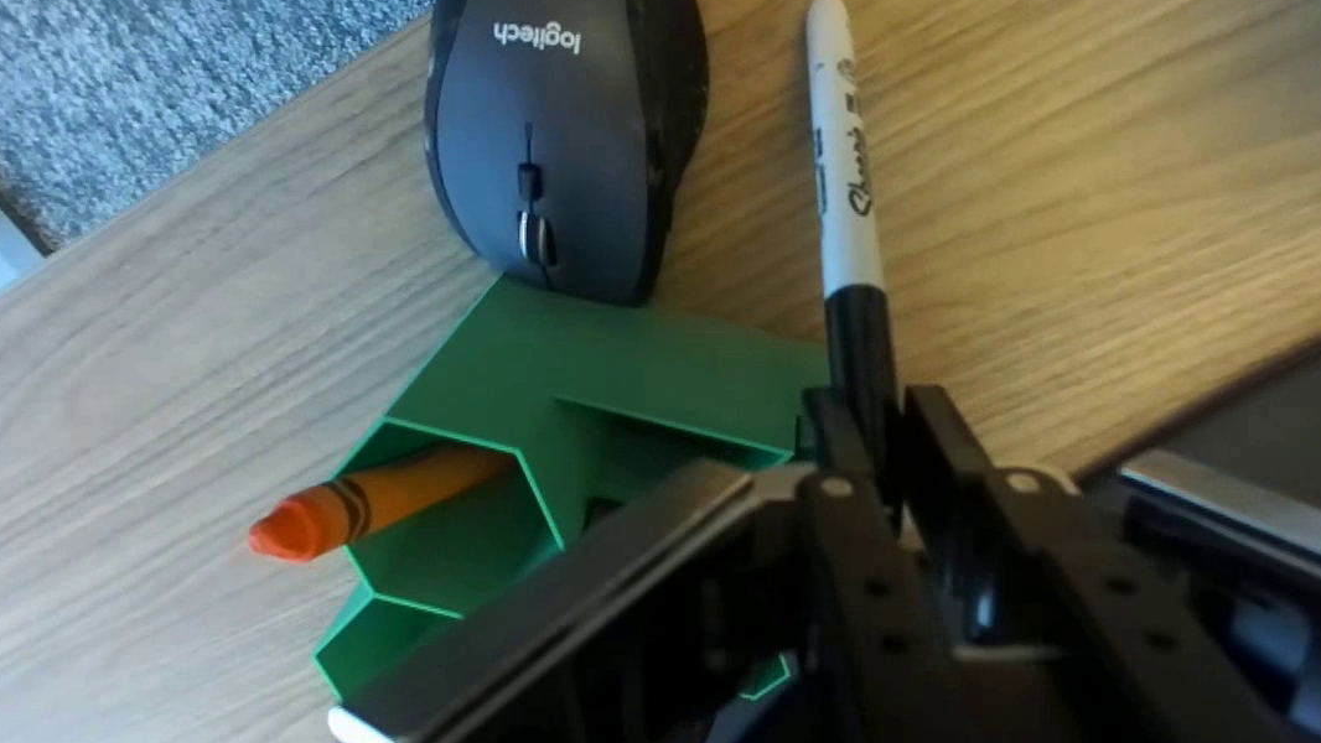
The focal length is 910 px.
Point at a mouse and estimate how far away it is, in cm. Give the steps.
Location: (568, 62)
Edge pixels: (426, 93), (706, 113)
Apparent size = √((706 - 426)² + (113 - 93)²) = 281 px
True size ≈ 6.8 cm
Depth = focal length × true size / apparent size = 910 × 6.8 / 281 = 22.0 cm
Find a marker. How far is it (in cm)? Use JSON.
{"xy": [865, 362], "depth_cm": 16.8}
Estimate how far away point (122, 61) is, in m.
1.043
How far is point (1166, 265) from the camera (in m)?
0.245
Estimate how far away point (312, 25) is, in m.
1.002
